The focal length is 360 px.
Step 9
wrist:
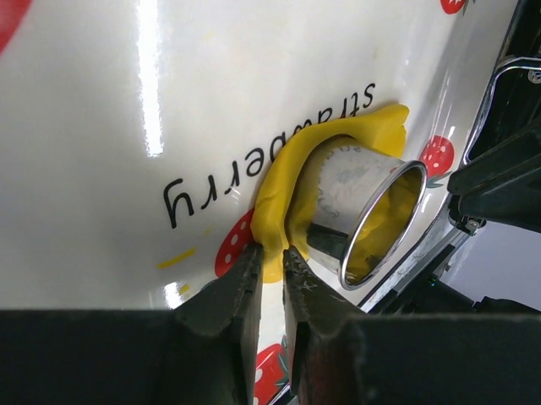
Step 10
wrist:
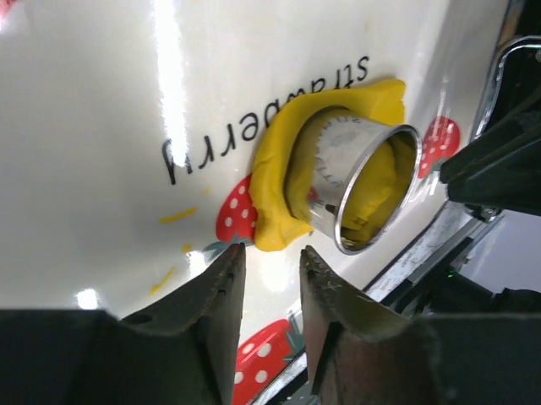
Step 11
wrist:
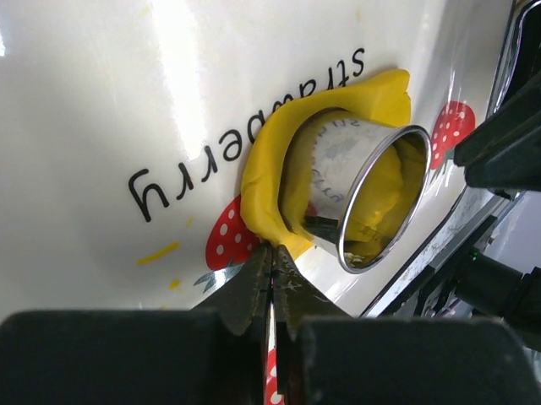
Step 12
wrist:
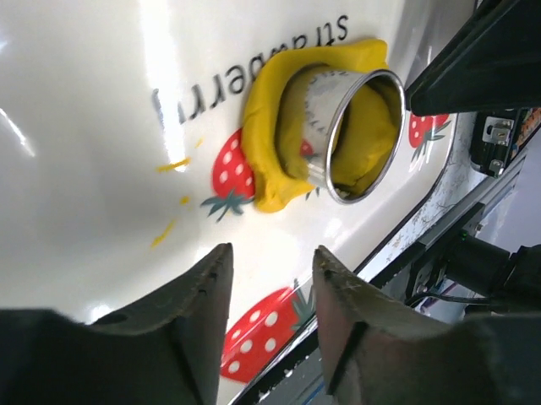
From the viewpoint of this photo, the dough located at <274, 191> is 17.5 cm away.
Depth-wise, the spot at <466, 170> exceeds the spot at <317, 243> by 17.5 cm.
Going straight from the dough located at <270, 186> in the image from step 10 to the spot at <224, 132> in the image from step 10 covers 3.1 cm.
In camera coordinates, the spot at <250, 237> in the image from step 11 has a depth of 14.2 cm.
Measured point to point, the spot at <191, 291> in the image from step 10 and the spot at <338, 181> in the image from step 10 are 7.3 cm apart.
